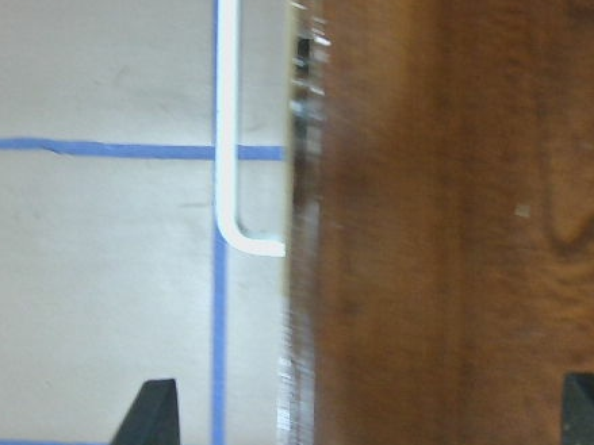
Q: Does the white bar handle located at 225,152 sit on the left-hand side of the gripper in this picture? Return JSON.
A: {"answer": true}
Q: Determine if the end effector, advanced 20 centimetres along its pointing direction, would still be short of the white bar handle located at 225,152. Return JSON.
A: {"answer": true}
